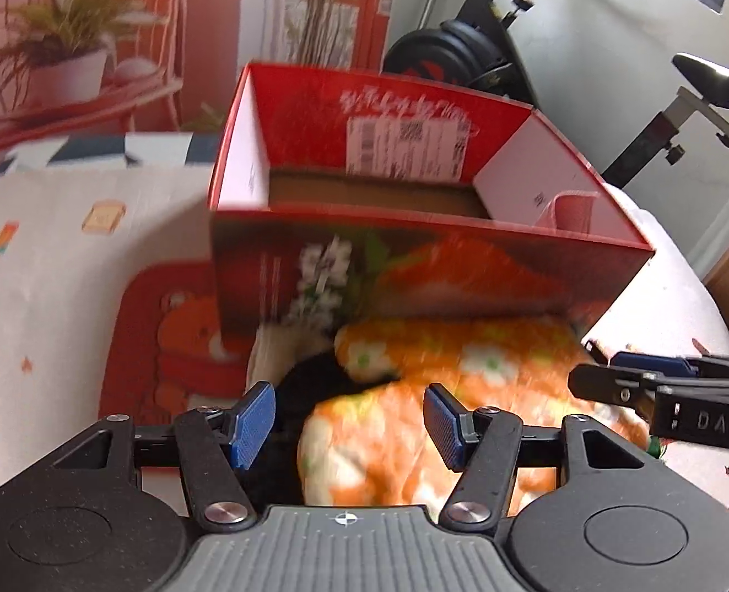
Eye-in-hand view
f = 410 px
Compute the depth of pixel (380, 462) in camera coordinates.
~16.5 centimeters
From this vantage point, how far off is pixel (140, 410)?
~24.0 centimeters
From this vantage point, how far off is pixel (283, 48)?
~74.6 centimeters
